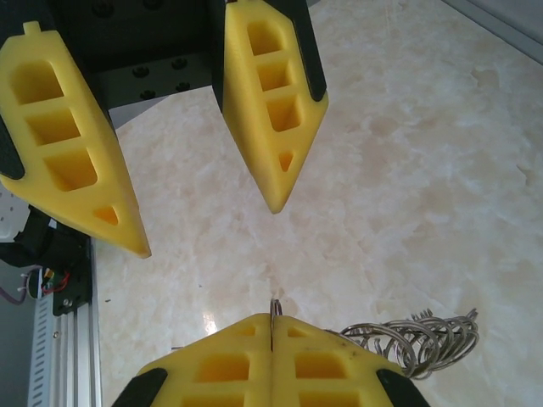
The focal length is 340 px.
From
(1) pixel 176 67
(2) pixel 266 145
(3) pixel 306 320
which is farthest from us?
(3) pixel 306 320

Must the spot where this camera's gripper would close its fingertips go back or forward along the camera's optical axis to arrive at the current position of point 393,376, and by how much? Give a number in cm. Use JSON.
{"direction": "back", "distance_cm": 3.2}

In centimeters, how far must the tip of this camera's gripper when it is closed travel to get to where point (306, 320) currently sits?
31.0

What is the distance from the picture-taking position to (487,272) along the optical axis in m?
0.338

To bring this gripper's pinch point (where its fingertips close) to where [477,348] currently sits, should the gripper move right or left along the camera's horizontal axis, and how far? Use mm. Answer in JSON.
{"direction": "right", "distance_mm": 194}

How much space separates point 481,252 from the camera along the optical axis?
0.349 metres

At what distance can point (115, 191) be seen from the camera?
90mm

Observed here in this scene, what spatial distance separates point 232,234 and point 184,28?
0.371 m

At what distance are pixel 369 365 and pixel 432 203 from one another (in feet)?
1.219

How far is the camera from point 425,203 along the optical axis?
39.6cm

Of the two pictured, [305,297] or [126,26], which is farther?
[305,297]

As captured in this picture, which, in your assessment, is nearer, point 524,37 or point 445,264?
point 445,264

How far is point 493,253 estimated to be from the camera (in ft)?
1.128

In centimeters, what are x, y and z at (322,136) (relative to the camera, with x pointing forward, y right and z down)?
(49.8, 7.6, -10.5)

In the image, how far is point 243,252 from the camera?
46.0 centimetres

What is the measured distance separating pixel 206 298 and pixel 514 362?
342 millimetres

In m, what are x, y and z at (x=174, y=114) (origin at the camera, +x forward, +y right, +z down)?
(0.667, -0.195, -0.187)

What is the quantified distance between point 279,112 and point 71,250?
1.849 feet

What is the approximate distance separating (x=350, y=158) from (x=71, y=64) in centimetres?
41.0

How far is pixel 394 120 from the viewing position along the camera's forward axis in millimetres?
465

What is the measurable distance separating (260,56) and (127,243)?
0.220ft

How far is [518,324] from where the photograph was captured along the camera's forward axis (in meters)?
0.309

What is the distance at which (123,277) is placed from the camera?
520mm

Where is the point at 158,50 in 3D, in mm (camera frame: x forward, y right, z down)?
(131, -45, -62)

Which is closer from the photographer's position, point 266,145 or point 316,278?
point 266,145

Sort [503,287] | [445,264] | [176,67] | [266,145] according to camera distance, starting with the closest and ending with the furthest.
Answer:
[266,145] < [176,67] < [503,287] < [445,264]

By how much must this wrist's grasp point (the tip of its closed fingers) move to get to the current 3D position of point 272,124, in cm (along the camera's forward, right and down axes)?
(1.9, 0.0, -6.3)
